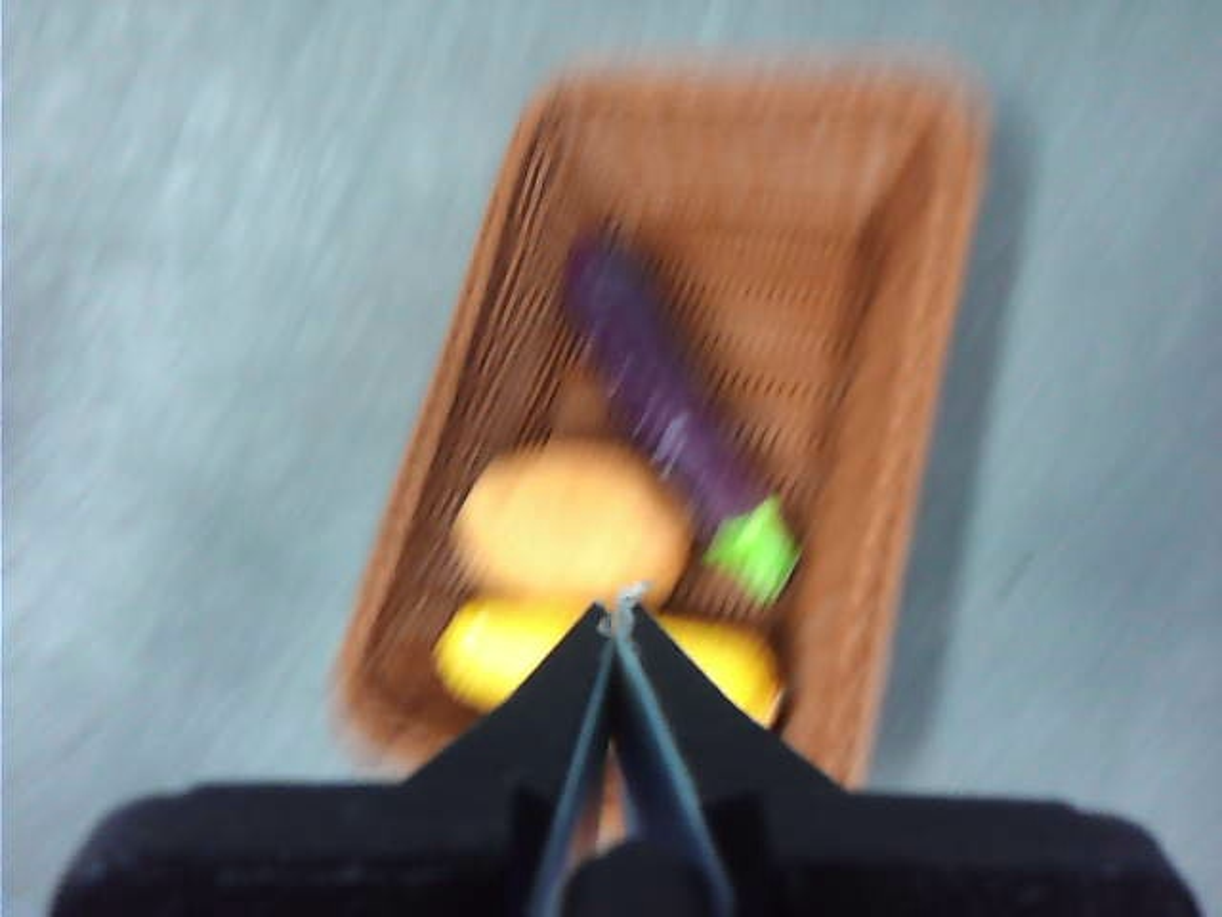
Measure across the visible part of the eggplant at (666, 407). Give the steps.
True span ≈ 17.2 cm
Edge pixels: (575, 247), (776, 597)
Span in pixels = sqrt((776 - 575)^2 + (597 - 247)^2) = 404 px
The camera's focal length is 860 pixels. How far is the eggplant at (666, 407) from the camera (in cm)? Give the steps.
Depth = focal length * true span / span in pixels = 860 * 17.2 / 404 = 36.6 cm
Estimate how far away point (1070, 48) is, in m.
0.396
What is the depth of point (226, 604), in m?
0.419
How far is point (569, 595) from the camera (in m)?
0.324
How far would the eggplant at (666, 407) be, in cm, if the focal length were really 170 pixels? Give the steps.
Depth = focal length * true span / span in pixels = 170 * 17.2 / 404 = 7.2 cm
